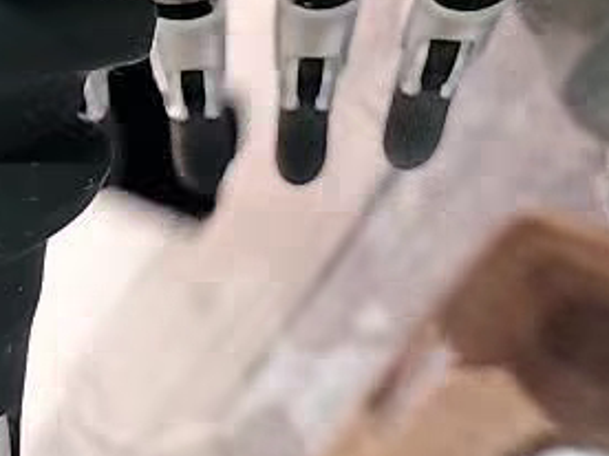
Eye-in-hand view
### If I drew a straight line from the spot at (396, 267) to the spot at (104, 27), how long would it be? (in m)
~0.845 m

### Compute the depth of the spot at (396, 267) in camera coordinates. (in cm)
~89.5 cm

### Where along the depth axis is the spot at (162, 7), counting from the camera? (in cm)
~14.3 cm

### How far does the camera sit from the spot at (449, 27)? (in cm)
~15.8 cm

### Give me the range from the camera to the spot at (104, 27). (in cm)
~6.3 cm

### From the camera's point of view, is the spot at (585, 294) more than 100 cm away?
No

